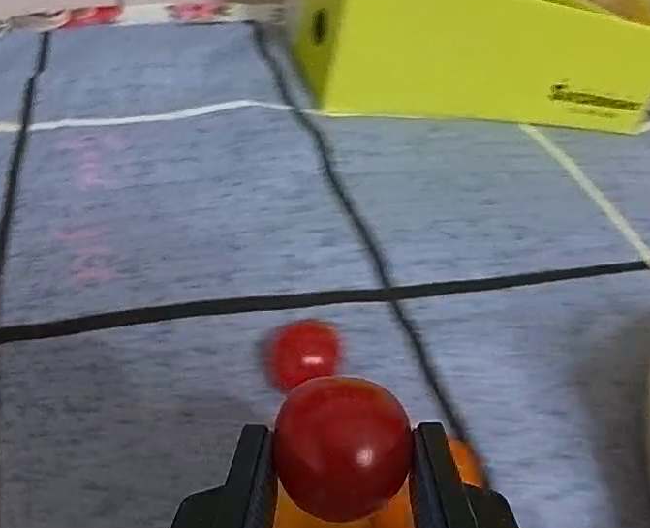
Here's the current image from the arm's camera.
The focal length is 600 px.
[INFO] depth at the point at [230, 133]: 32.3 centimetres
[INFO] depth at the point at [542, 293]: 26.9 centimetres
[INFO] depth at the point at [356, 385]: 11.8 centimetres
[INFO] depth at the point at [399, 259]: 26.8 centimetres
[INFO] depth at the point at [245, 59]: 39.5 centimetres
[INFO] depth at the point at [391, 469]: 10.8 centimetres
